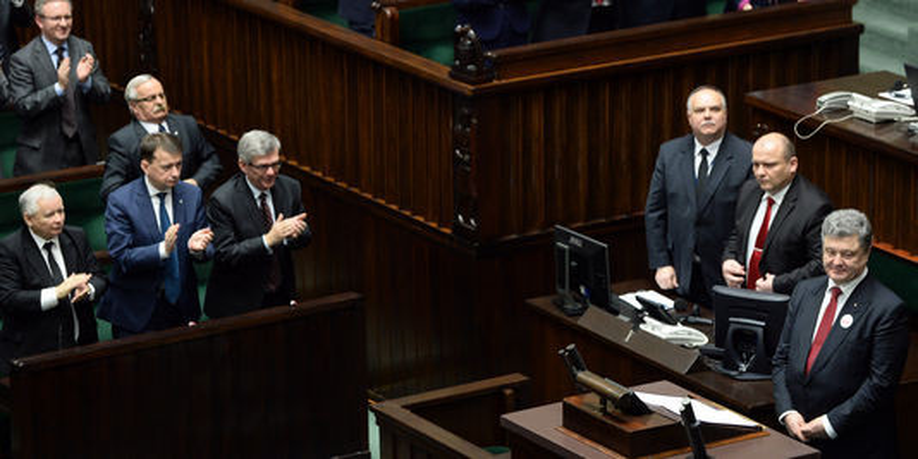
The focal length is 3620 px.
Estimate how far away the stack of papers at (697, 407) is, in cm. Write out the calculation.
Opposite edges: (646, 405), (757, 423)
Physical size: about 31.4 cm
Apparent size = sqrt((757 - 646)^2 + (423 - 405)^2) = 112 px
Depth = focal length * physical size / apparent size = 3620 * 31.4 / 112 = 1014.9 cm
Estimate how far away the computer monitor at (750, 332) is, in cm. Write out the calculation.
Opposite edges: (750, 290), (750, 379)
Physical size: about 30.1 cm
Apparent size = 379 - 290 = 89 px
Depth = focal length * physical size / apparent size = 3620 * 30.1 / 89 = 1224.3 cm
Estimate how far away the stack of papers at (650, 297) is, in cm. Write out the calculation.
Opposite edges: (619, 299), (671, 299)
Physical size: about 19.7 cm
Apparent size = 671 - 619 = 52 px
Depth = focal length * physical size / apparent size = 3620 * 19.7 / 52 = 1371.4 cm
